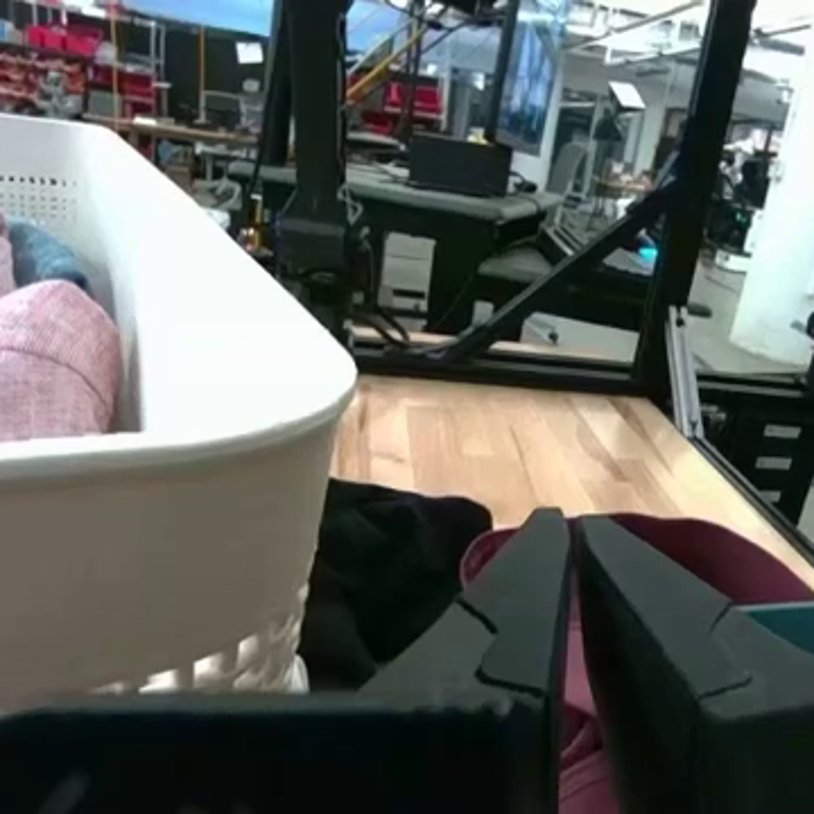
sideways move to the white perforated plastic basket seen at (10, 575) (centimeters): left by 7
